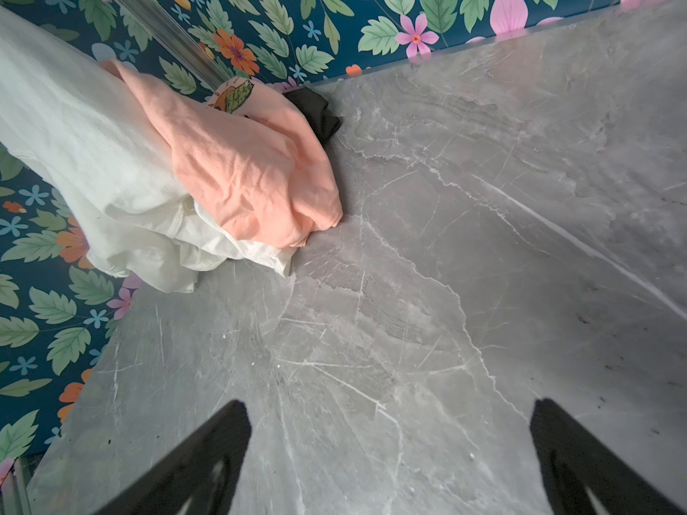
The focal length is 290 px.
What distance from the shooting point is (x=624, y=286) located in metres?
0.163

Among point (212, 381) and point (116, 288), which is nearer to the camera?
point (212, 381)

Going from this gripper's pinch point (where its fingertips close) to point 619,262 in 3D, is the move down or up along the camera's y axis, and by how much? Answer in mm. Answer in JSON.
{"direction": "up", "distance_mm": 44}

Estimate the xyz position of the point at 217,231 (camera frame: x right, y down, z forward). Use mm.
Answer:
(-148, -30, 373)

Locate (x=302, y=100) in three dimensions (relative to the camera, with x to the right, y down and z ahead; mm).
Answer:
(-58, -221, 438)

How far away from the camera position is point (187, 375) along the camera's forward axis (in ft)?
1.297

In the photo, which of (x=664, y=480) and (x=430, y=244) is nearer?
(x=664, y=480)

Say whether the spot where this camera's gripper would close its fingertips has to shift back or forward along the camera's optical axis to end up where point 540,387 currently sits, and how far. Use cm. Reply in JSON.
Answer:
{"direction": "forward", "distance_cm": 7.8}

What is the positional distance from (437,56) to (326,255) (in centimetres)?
28.3

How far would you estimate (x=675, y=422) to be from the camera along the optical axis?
0.131 m

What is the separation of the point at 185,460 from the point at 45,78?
1.164ft

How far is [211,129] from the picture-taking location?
31.3 cm

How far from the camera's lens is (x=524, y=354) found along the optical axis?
18.5 cm

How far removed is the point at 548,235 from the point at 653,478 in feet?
0.472

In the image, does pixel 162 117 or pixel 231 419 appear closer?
pixel 231 419

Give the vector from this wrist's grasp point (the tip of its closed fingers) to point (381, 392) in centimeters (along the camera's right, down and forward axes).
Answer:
(2.0, 5.5, 14.1)

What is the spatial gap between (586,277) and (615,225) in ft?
0.136

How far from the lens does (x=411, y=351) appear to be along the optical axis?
233 millimetres

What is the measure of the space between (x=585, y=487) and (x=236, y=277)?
1.335 feet

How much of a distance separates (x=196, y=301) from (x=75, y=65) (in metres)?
0.272

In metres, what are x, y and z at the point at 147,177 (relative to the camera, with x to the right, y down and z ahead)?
(-0.190, -0.075, 0.315)

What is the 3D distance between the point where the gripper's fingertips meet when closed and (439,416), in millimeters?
137

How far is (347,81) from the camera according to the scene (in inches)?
17.99

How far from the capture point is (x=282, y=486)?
0.851 ft

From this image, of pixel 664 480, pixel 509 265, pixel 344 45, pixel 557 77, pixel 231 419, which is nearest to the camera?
pixel 231 419

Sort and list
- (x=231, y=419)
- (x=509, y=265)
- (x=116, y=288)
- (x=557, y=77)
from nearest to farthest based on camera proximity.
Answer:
(x=231, y=419)
(x=509, y=265)
(x=557, y=77)
(x=116, y=288)

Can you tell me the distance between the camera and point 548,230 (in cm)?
20.2
